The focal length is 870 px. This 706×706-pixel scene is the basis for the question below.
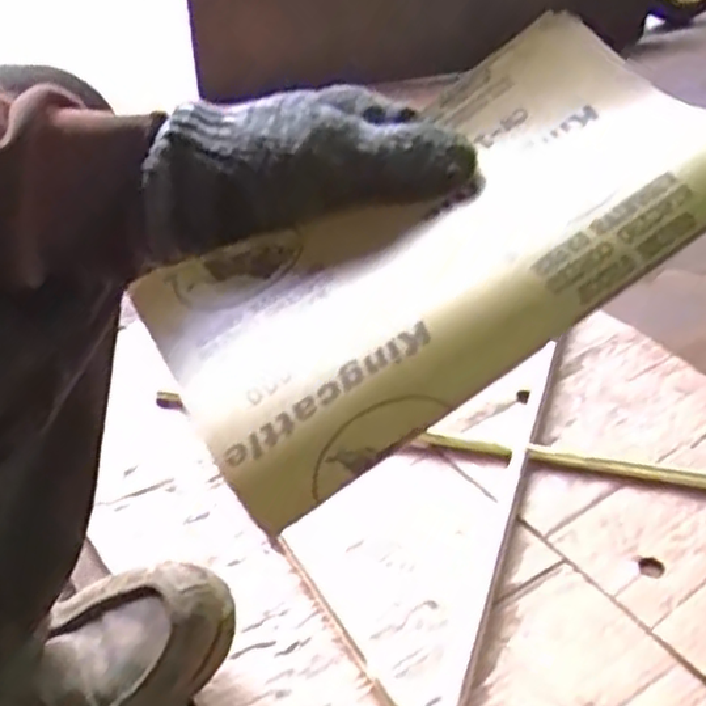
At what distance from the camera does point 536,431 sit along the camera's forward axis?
2.767 ft

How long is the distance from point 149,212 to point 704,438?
24.73 inches

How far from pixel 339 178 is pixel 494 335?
9.4cm

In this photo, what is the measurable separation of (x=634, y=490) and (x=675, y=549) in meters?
0.066

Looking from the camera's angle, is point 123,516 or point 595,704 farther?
point 123,516

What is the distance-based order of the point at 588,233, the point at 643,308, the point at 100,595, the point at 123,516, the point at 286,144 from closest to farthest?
the point at 588,233, the point at 286,144, the point at 100,595, the point at 123,516, the point at 643,308

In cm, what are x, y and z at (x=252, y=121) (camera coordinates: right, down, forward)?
(-4.2, -9.7, 36.9)

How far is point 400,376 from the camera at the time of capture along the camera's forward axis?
0.314m

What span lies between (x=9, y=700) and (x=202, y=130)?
14.77 inches

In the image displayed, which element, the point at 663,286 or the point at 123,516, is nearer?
the point at 123,516

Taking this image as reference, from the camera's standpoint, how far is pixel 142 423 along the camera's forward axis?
839mm

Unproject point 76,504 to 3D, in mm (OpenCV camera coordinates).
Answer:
(-170, 93, 541)

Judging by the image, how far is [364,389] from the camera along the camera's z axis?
0.314 meters

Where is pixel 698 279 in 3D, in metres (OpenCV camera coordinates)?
(0.405, -0.086, 1.008)

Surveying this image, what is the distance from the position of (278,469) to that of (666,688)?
464 mm

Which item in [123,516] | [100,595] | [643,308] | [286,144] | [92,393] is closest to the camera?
[286,144]

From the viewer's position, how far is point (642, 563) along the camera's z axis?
2.368 feet

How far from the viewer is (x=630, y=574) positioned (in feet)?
2.345

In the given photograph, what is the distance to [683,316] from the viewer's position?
3.186ft

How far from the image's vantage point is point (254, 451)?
0.315 m

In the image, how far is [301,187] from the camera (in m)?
0.359

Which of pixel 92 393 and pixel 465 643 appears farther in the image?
pixel 465 643

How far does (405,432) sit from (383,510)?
455 mm
